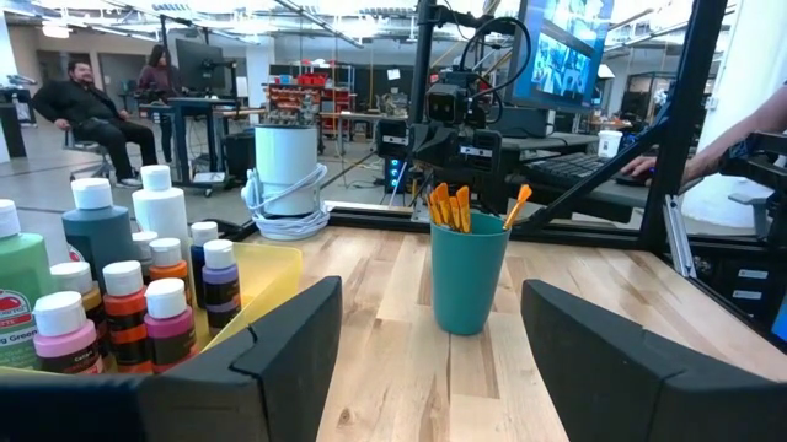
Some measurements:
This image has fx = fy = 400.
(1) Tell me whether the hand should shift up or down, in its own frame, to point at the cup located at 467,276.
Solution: Down
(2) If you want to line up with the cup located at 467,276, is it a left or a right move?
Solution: right
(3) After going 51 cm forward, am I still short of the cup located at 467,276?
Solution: No
